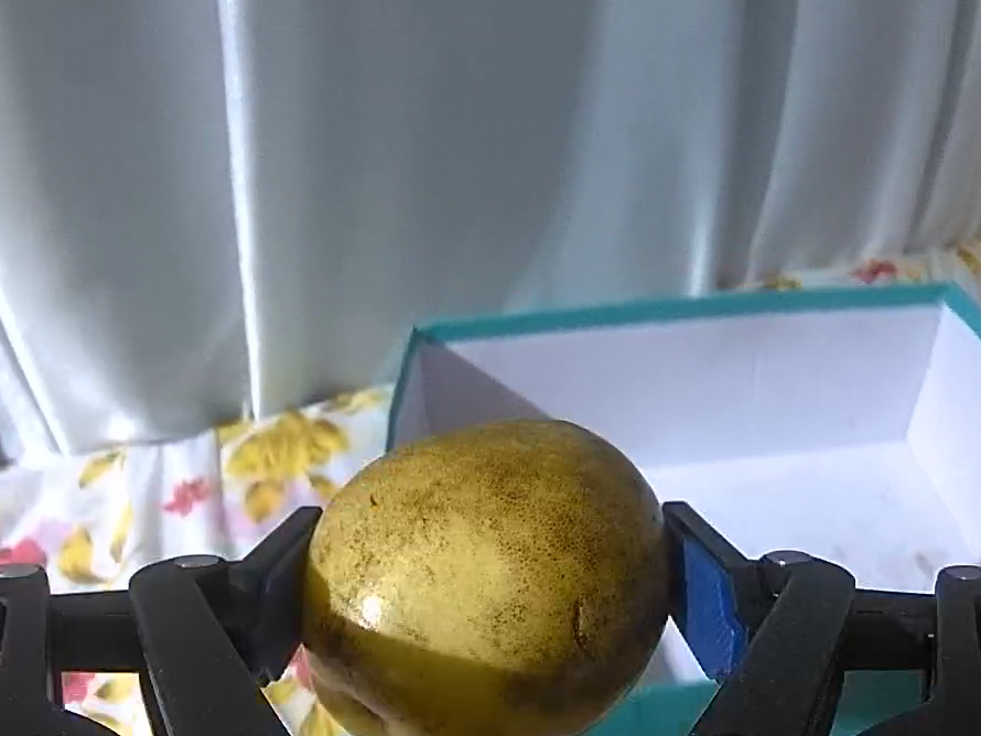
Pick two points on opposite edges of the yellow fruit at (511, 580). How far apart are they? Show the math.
Physical size: about 5.4 cm
Endpoints: (301, 587), (670, 575)
Size in pixels = sqrt((670 - 301)^2 + (587 - 575)^2) = 369 px
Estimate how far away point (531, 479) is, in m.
0.113
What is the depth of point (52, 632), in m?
0.079
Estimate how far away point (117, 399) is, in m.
0.461
